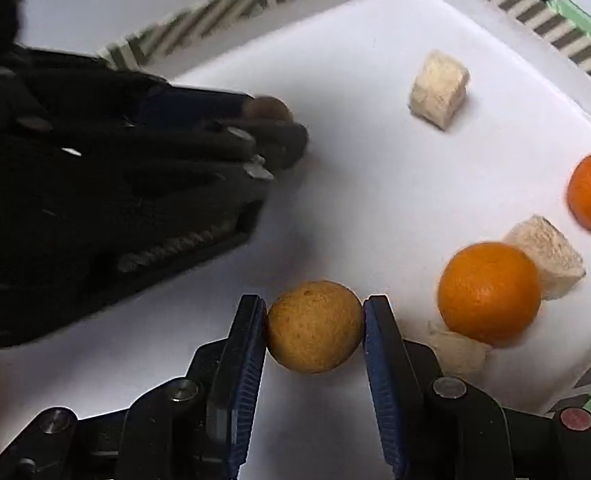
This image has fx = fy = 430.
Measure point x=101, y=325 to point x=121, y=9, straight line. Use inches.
94.4
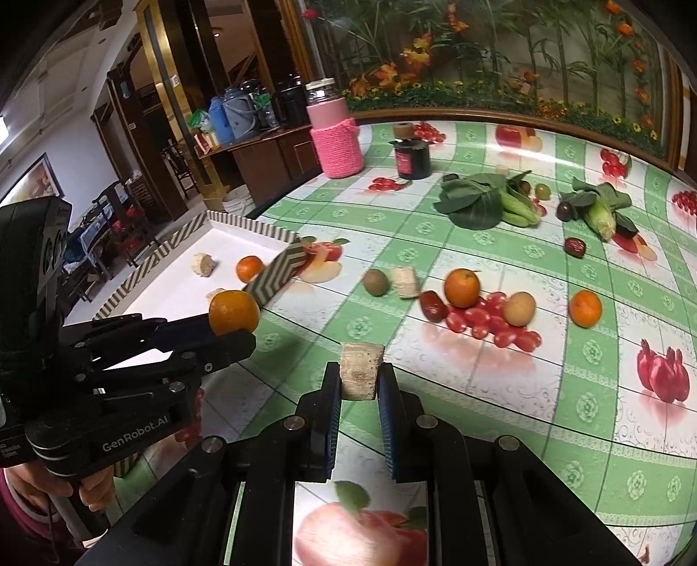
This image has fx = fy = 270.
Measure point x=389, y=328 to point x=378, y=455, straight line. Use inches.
4.0
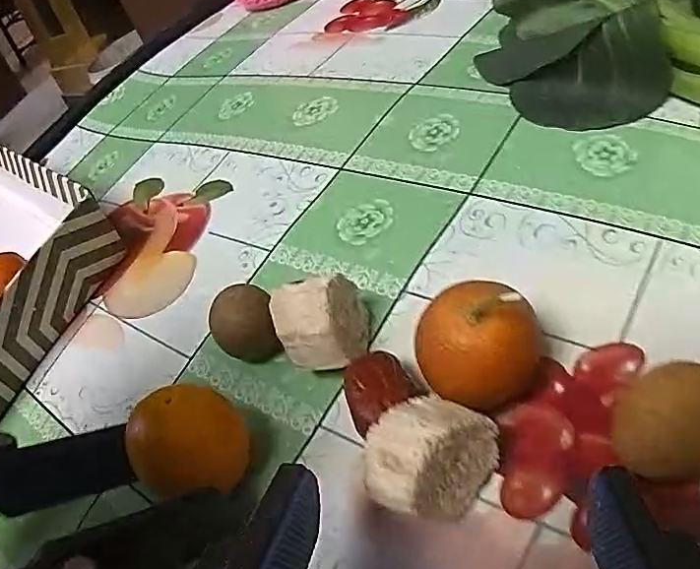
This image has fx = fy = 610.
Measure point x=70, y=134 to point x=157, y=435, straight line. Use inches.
11.9
